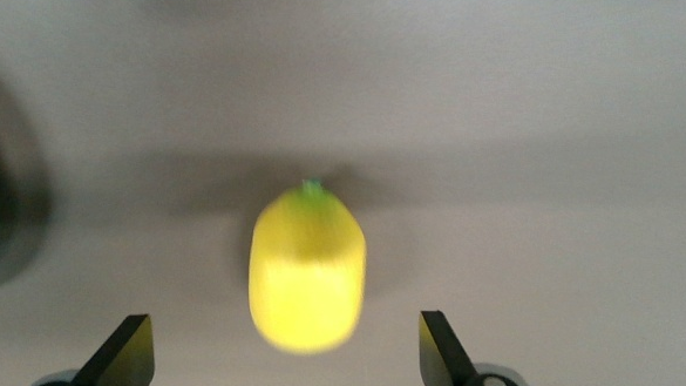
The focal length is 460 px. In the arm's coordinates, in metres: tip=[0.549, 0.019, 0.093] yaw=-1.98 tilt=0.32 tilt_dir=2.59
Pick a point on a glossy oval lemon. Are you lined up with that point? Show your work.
Glossy oval lemon: pixel (307, 259)
Where the gripper would land: (299, 217)
Offset right in the image ≈ 0.005 m
Offset up in the image ≈ -0.011 m
Image right, in the arm's axes = (cos(yaw), sin(yaw)) = (cos(-1.98), sin(-1.98)) = (-0.398, -0.917)
Image up, in the arm's axes = (-sin(yaw), cos(yaw)) = (0.917, -0.398)
Move = offset right · image right + offset up · image up = 0.005 · (-0.398, -0.917) + (-0.011) · (0.917, -0.398) = (-0.012, 0.000) m
Target = tip + move = (0.549, 0.019) + (-0.012, 0.000) = (0.537, 0.019) m
Length of the move = √((-0.012)² + 0.000²) = 0.012 m
Lined up (within 0.02 m)? 0.012 < 0.02, so yes
